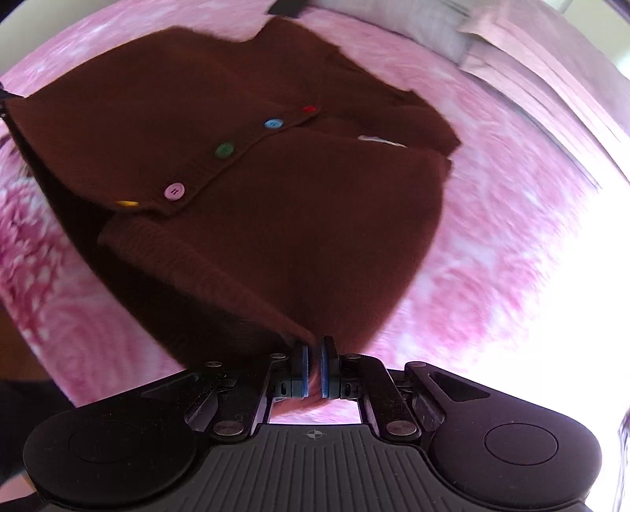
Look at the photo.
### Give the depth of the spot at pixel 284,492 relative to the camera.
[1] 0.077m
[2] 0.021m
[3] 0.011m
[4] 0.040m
4

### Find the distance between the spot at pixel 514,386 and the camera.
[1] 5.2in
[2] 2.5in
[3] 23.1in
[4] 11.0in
4

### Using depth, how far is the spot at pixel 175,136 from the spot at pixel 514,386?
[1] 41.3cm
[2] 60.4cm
1

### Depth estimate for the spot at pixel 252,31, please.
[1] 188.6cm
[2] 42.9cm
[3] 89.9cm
2

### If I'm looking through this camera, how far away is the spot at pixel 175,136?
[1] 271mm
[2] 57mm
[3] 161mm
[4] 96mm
3

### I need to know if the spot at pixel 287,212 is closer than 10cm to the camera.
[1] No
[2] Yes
1

